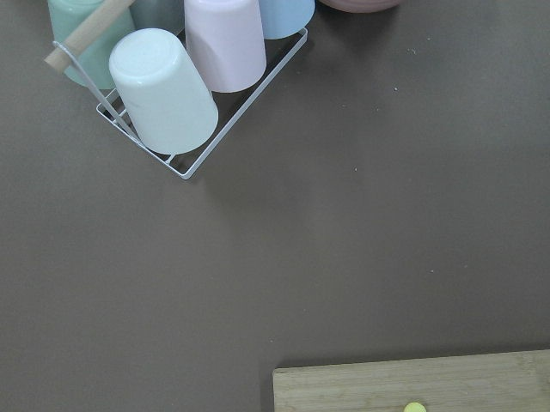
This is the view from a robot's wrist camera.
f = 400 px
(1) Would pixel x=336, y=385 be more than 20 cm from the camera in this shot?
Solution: yes
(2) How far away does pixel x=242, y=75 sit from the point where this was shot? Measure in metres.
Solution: 0.357 m
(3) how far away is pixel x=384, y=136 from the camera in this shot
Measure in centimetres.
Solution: 45.1 cm
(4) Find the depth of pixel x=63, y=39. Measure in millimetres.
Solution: 326 mm
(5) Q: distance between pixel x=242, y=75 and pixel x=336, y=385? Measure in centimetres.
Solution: 30.2 cm
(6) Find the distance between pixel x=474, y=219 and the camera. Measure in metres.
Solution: 0.429 m
